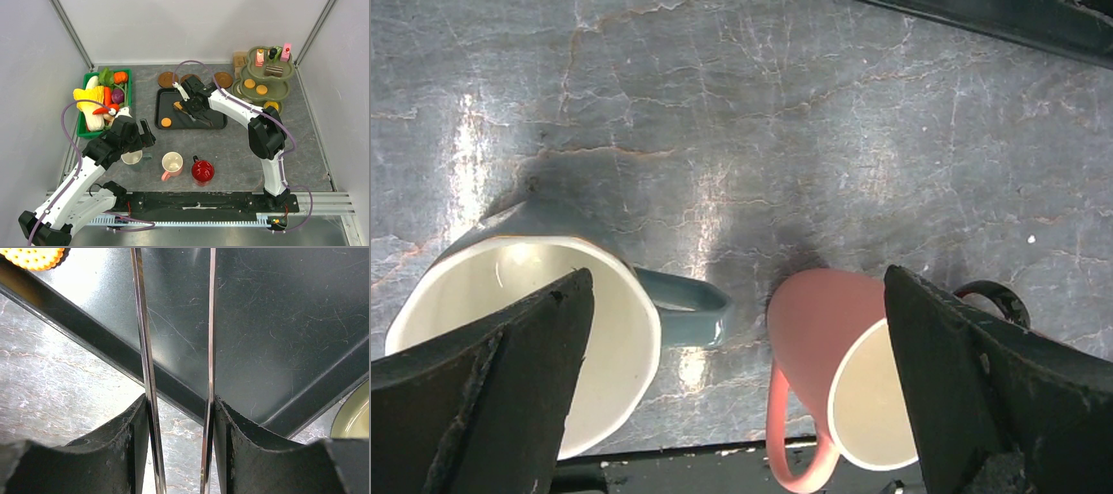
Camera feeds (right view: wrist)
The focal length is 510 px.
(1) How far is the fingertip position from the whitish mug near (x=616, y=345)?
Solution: roughly 73 mm
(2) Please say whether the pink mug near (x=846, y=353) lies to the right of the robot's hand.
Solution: yes
